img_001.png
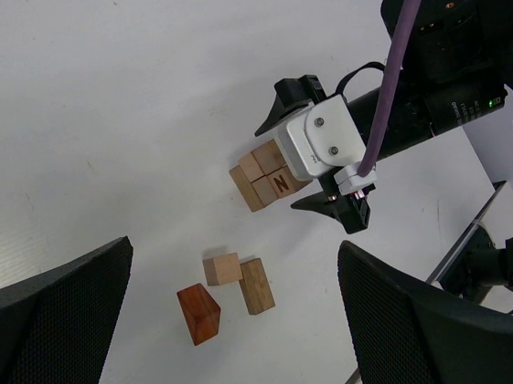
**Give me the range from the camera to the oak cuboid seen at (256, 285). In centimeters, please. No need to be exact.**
41 cm.

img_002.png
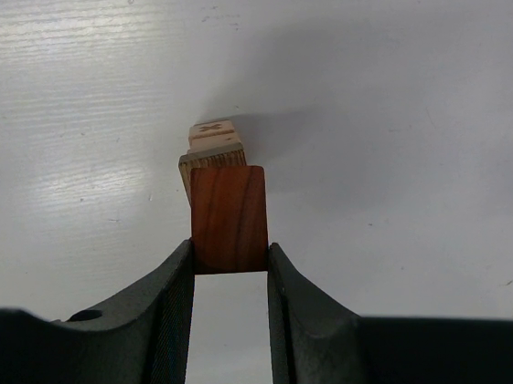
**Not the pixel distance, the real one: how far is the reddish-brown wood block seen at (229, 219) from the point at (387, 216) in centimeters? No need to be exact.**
23 cm.

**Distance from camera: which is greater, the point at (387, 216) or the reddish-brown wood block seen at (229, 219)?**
The point at (387, 216).

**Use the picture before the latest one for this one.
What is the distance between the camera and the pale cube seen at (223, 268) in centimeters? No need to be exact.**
38 cm.

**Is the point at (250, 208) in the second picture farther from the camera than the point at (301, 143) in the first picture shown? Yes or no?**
No.

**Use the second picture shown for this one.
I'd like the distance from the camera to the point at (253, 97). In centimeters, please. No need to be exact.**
28 cm.

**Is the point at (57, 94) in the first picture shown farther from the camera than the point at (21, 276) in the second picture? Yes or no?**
Yes.

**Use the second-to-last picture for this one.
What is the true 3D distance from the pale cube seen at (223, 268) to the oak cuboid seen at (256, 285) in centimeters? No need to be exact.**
6 cm.

